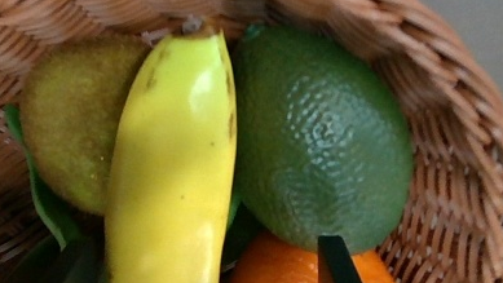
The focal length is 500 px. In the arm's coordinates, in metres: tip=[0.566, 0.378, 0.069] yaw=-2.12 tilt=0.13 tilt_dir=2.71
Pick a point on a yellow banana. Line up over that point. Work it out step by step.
Yellow banana: pixel (172, 213)
Going straight down, the gripper lands at: (206, 255)
Offset right in the image ~ -0.008 m
Offset up in the image ~ 0.027 m
Image right, in the arm's axes = (cos(yaw), sin(yaw)) = (cos(-2.12), sin(-2.12)) = (-0.522, -0.853)
Image up, in the arm's axes = (-sin(yaw), cos(yaw)) = (0.853, -0.522)
Move = offset right * image right + offset up * image up = -0.008 * (-0.522, -0.853) + 0.027 * (0.853, -0.522) = (0.027, -0.007) m
Goal = tip + move = (0.566, 0.378) + (0.027, -0.007) = (0.593, 0.371) m
Length of the move = sqrt(0.027**2 + (-0.007)**2) = 0.028 m
Lined up to begin with (within 0.02 m)? 0.028 >= 0.02, so no
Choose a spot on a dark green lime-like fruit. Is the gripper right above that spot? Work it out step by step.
Dark green lime-like fruit: pixel (321, 136)
Going straight down, the gripper lands at: (206, 255)
Offset right in the image ~ 0.035 m
Offset up in the image ~ 0.042 m
Image right, in the arm's axes = (cos(yaw), sin(yaw)) = (cos(-2.12), sin(-2.12)) = (-0.522, -0.853)
Image up, in the arm's axes = (-sin(yaw), cos(yaw)) = (0.853, -0.522)
Move = offset right * image right + offset up * image up = 0.035 * (-0.522, -0.853) + 0.042 * (0.853, -0.522) = (0.018, -0.052) m
Goal = tip + move = (0.566, 0.378) + (0.018, -0.052) = (0.584, 0.326) m
Length of the move = sqrt(0.018**2 + (-0.052)**2) = 0.055 m
Lined up (within 0.02 m)? 0.055 >= 0.02, so no
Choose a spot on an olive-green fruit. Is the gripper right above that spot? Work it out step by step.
Olive-green fruit: pixel (75, 124)
Going straight down, the gripper lands at: (206, 255)
Offset right in the image ~ -0.042 m
Offset up in the image ~ 0.044 m
Image right, in the arm's axes = (cos(yaw), sin(yaw)) = (cos(-2.12), sin(-2.12)) = (-0.522, -0.853)
Image up, in the arm's axes = (-sin(yaw), cos(yaw)) = (0.853, -0.522)
Move = offset right * image right + offset up * image up = -0.042 * (-0.522, -0.853) + 0.044 * (0.853, -0.522) = (0.059, 0.013) m
Goal = tip + move = (0.566, 0.378) + (0.059, 0.013) = (0.625, 0.391) m
Length of the move = sqrt(0.059**2 + 0.013**2) = 0.060 m
Lined up (within 0.02 m)? 0.060 >= 0.02, so no
